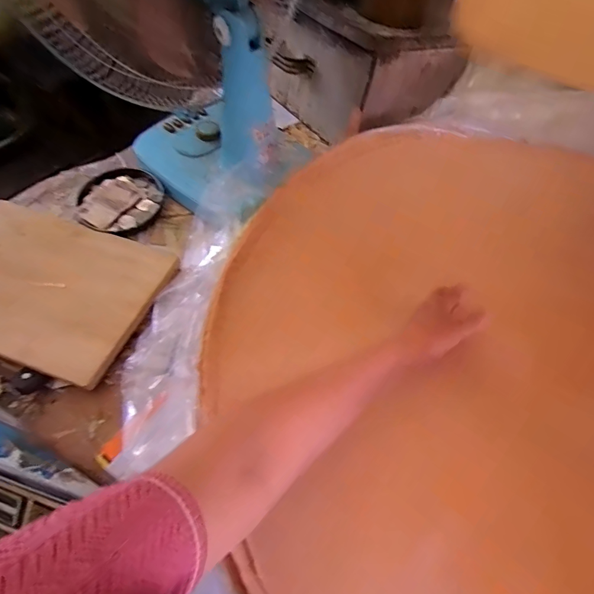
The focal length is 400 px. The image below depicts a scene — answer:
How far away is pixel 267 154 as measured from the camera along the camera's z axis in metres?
0.60

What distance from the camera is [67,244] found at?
0.63m

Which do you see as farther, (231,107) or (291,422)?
(231,107)

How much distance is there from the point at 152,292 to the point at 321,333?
235mm

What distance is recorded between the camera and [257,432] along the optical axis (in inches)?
12.84

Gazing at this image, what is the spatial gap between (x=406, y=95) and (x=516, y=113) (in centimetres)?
21.4

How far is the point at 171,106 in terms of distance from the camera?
2.036 ft

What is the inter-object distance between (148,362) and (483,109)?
0.73m

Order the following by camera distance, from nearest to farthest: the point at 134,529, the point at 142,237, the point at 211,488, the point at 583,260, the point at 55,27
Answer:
1. the point at 134,529
2. the point at 211,488
3. the point at 55,27
4. the point at 142,237
5. the point at 583,260

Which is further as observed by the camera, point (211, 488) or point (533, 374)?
point (533, 374)

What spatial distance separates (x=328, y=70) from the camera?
0.71 m

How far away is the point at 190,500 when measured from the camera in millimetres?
248

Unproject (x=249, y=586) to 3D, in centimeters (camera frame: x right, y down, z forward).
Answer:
(-4.4, 26.8, 36.7)

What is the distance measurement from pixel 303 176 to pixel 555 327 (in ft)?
1.46

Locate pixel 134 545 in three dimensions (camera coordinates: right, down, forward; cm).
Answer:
(-8.4, 12.9, 20.5)

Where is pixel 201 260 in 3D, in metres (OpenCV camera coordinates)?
(-0.136, -0.053, 0.565)

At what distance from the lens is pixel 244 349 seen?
484mm

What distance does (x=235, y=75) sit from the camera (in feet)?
1.69

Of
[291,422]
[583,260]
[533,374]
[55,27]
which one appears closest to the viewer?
[291,422]

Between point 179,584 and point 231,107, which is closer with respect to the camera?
point 179,584

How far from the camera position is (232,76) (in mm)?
515

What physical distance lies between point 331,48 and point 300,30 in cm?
9.5

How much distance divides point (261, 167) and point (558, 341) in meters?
0.52
